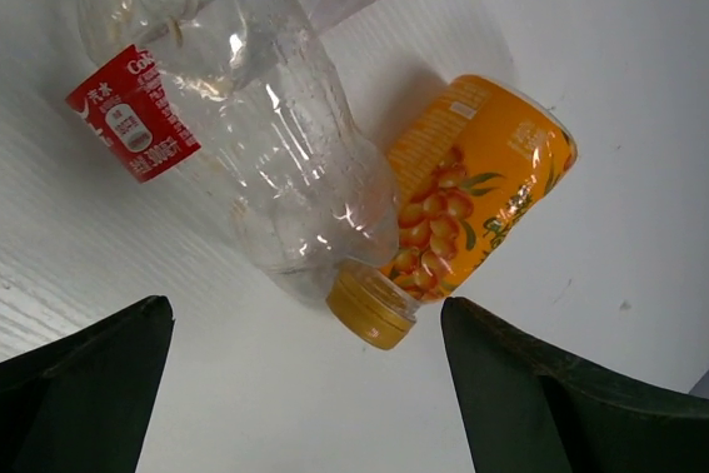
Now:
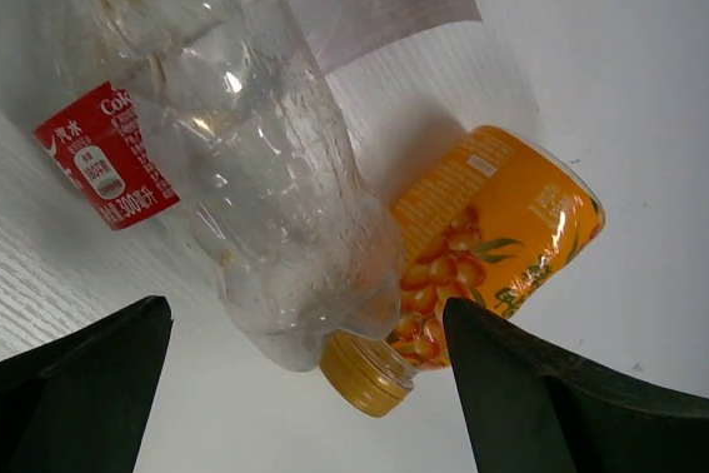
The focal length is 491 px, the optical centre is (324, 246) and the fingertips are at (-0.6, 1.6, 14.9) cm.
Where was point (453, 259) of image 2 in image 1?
[443, 195]
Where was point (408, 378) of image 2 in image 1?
[411, 312]
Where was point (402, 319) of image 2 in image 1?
[401, 254]
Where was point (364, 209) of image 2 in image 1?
[361, 149]
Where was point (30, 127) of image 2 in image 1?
[61, 96]
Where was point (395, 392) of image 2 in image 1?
[401, 324]
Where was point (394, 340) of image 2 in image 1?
[396, 276]
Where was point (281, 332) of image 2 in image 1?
[293, 263]
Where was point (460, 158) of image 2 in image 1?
[443, 106]
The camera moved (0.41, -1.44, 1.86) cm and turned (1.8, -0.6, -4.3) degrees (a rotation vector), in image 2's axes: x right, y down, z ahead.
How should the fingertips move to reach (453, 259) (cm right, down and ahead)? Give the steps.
In image 1: (443, 195)
Lens distortion: small
Corrected for the turn = (443, 195) rotated by (-1.8, 0.6, 4.3) degrees = (451, 220)
Disparity in y = 220 - 259 = -39 px
Pixels from centre = 220 - 246 = -26 px
Depth = (focal length * move down - pixels from centre * move ahead) / disparity = (491 * (-1.44) - (-26) * 1.86) / (-39) = (-707.04 - (-48.36)) / (-39) = -658.68 / (-39) = 16.9 cm
Right of the camera = (x - centre x) * depth / focal length = (453 - 324) * 16.9 / 491 = 4.4 cm
Down from the camera = (y - centre y) * depth / focal length = (259 - 246) * 16.9 / 491 = 0.4 cm
From the fingertips = (right, down, depth) - fingertips = (4.4, 0.4, 16.9) - (-0.6, 1.6, 14.9) = (5.0, -1.2, 2.0) cm
Would closing now pinch that exact spot? no
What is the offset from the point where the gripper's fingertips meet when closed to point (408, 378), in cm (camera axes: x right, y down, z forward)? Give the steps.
In image 1: (411, 312)
Lens distortion: small
Corrected for the turn = (411, 312) rotated by (-1.8, 0.6, 4.3) degrees = (411, 334)
Disparity in y = 334 - 378 = -44 px
Pixels from centre = 334 - 246 = 88 px
Depth = (focal length * move down - pixels from centre * move ahead) / disparity = (491 * (-1.44) - 88 * 1.86) / (-44) = (-707.04 - 163.68) / (-44) = -870.72 / (-44) = 19.8 cm
Right of the camera = (x - centre x) * depth / focal length = (408 - 324) * 19.8 / 491 = 3.4 cm
Down from the camera = (y - centre y) * depth / focal length = (378 - 246) * 19.8 / 491 = 5.3 cm
From the fingertips = (right, down, depth) - fingertips = (3.4, 5.3, 19.8) - (-0.6, 1.6, 14.9) = (4.0, 3.7, 4.9) cm
Would closing now pinch that exact spot? no
